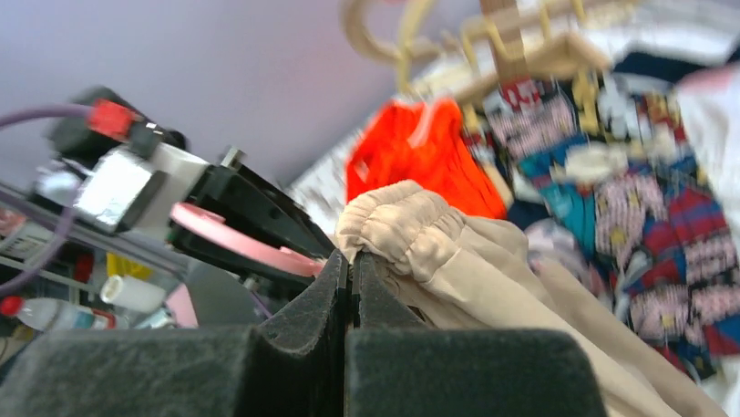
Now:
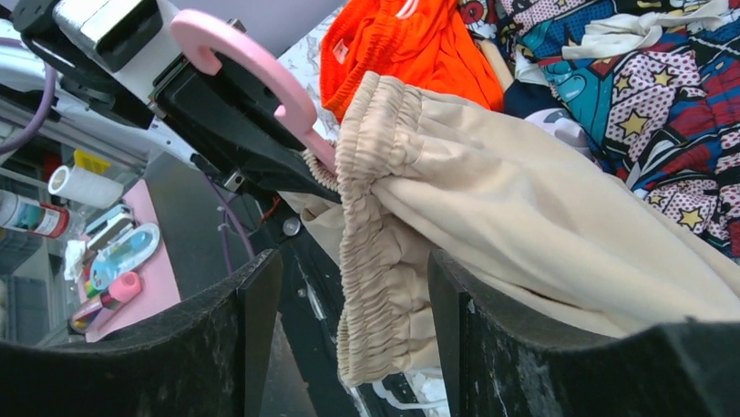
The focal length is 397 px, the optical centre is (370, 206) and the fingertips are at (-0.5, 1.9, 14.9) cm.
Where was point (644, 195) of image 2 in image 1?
[630, 298]
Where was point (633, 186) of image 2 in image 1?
[620, 290]
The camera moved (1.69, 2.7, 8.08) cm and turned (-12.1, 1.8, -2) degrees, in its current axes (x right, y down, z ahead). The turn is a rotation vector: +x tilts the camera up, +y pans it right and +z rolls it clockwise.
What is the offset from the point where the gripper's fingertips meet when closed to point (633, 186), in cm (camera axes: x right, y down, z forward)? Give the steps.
Same point in image 1: (620, 290)
Lens distortion: small
With the camera's turn undone = (620, 290) rotated by (12.1, -1.8, 2) degrees = (596, 212)
Shift in x = 596 - 633 = -37 px
Pixels from centre = 596 - 370 = 226 px
Depth = (focal length · move right - pixels from centre · move ahead) / shift = (397 · 1.69 - 226 · 8.08) / (-37) = (670.93 - 1826.08) / (-37) = -1155.15 / (-37) = 31.2 cm
Right of the camera ≈ 21.0 cm
Down from the camera ≈ -1.6 cm
Offset = (right, down, depth) - fingertips = (21.0, -1.6, 31.2) - (-0.5, 1.9, 14.9) = (21.5, -3.5, 16.3) cm
Between the fingers? no
